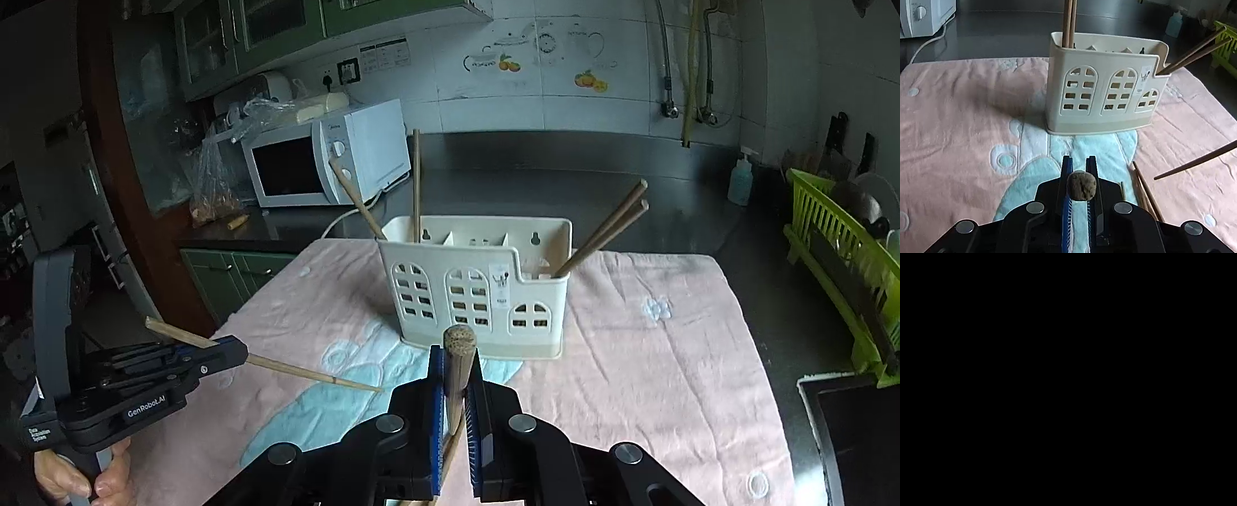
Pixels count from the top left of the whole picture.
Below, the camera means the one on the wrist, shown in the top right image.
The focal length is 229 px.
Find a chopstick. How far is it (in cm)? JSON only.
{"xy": [1081, 186], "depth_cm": 9.2}
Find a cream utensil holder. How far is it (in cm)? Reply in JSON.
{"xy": [1105, 95], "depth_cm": 32.8}
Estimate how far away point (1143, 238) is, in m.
0.063
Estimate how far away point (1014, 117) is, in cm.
36.6
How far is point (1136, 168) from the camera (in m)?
0.322
